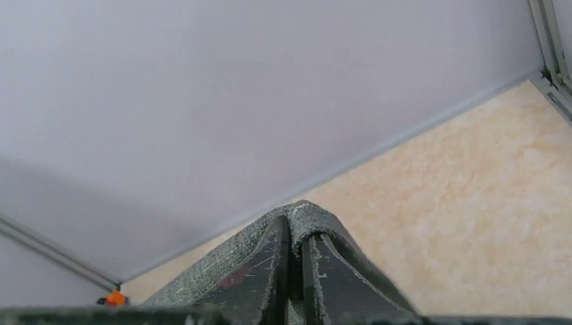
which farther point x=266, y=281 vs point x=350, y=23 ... Point x=350, y=23.
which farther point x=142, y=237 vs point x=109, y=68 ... Point x=142, y=237.
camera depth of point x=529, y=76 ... 0.82 metres.
